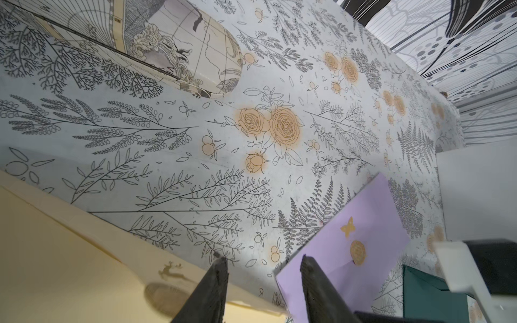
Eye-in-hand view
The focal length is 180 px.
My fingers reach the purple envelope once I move 0.110 meters to the right, 0.122 meters down and 0.068 meters forward.
